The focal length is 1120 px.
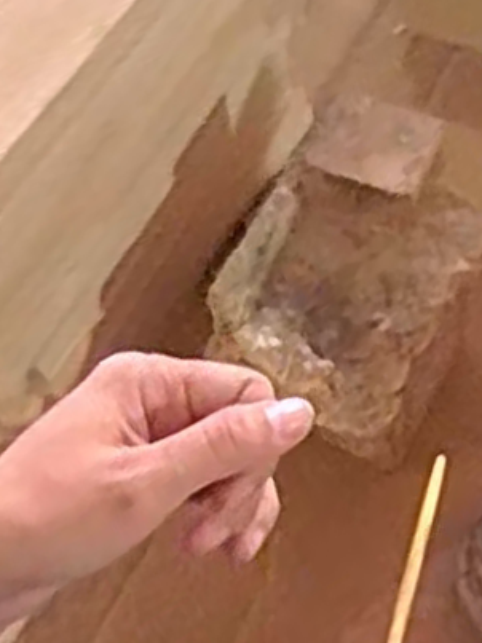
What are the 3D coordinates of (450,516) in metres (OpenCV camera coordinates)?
(0.130, 0.121, 0.690)

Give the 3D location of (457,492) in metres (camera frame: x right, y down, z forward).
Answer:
(0.135, 0.106, 0.693)

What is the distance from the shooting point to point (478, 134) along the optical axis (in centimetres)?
76.9

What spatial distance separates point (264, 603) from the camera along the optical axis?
0.69 m

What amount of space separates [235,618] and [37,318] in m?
0.23

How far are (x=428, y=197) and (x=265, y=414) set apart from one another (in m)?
0.29

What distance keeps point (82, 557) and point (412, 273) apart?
1.010 ft

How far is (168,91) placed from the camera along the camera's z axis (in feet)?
2.00

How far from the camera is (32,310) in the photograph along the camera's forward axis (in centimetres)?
60.5

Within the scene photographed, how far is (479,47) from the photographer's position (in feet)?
2.63

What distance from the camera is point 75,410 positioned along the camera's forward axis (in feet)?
1.21

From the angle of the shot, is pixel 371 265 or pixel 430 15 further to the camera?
pixel 430 15

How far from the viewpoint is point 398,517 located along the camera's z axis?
70.0 cm

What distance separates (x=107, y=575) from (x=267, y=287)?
0.710ft

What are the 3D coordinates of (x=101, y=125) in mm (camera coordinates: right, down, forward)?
(-69, -99, 565)

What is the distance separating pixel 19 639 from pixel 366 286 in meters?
0.31

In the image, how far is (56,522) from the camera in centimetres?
34.5

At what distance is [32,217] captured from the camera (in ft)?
1.83

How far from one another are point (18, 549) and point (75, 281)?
291 mm
